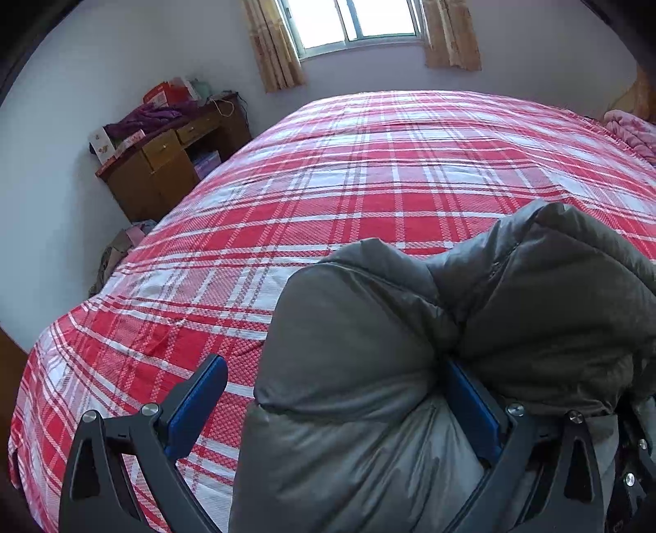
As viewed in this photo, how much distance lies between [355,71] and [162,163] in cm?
145.9

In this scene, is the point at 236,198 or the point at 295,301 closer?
the point at 295,301

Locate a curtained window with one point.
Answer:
(352, 24)

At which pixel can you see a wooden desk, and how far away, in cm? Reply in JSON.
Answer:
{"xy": [163, 172], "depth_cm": 111.3}

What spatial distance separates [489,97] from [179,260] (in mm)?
1144

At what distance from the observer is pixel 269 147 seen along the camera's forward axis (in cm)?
46.7

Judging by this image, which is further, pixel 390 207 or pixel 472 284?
pixel 390 207

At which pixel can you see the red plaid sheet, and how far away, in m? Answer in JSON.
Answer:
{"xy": [369, 163], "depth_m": 0.297}

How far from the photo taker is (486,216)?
0.186 meters

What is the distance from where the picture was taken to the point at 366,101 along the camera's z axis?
0.699 m

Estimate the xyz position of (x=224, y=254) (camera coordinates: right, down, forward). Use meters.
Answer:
(-0.103, -0.027, 0.231)

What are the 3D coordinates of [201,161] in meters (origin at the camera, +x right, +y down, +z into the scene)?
(-0.904, -0.852, 1.459)

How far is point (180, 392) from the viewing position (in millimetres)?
74

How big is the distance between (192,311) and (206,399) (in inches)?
5.03

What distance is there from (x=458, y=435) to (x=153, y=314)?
255 mm

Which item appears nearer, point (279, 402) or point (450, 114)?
point (279, 402)

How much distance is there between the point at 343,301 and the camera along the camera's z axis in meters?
0.087

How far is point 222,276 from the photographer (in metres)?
0.210

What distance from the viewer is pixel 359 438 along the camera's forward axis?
0.075m

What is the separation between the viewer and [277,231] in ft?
0.773
